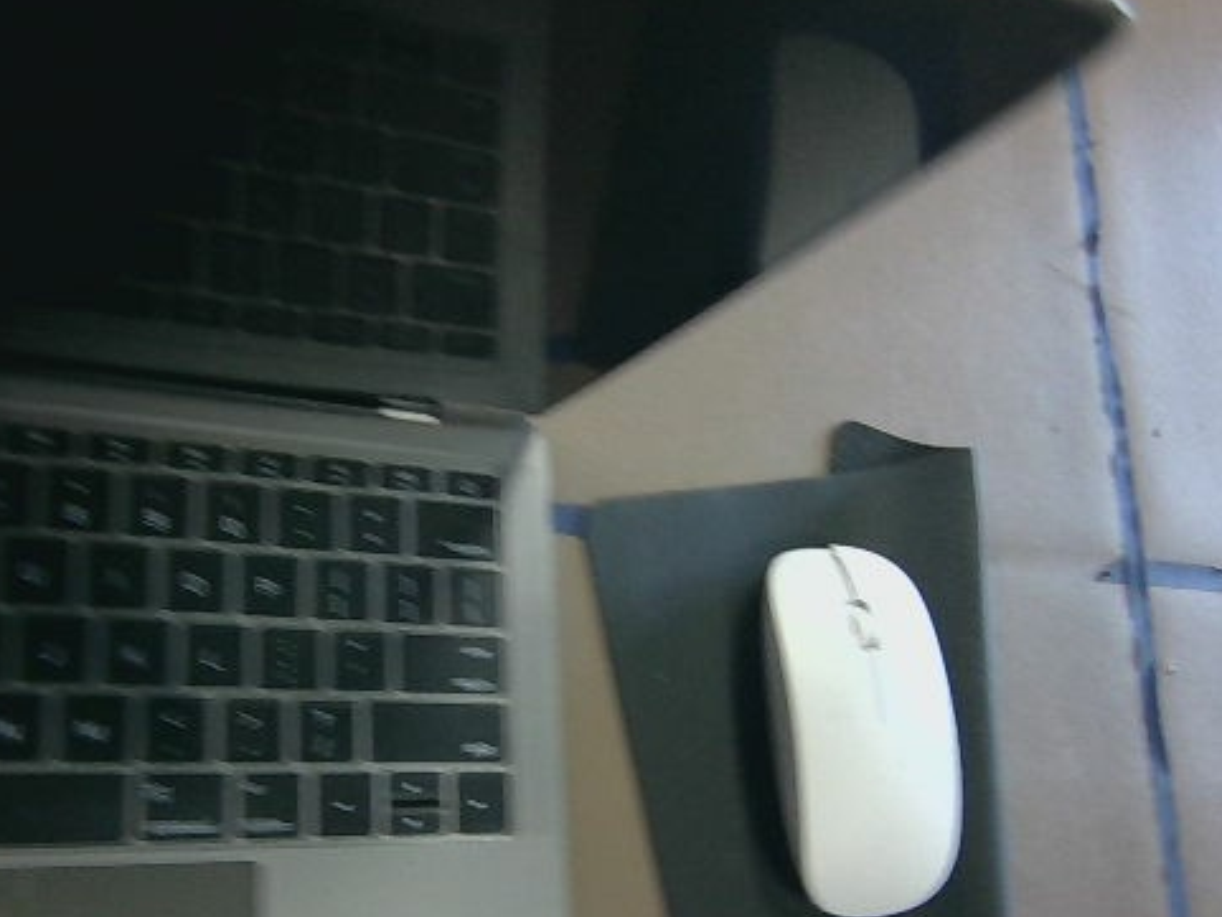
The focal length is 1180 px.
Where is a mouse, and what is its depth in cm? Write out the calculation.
Position in the image: (859, 692)
Edges: (847, 546), (881, 915)
Size in pixels = sqrt((881 - 847)**2 + (915 - 546)**2) = 371 px
Real size ~ 11.3 cm
Distance = focal length * real size / size in pixels = 1180 * 11.3 / 371 = 35.9 cm
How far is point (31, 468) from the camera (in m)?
0.292
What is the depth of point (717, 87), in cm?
17.1
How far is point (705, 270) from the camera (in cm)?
23.4
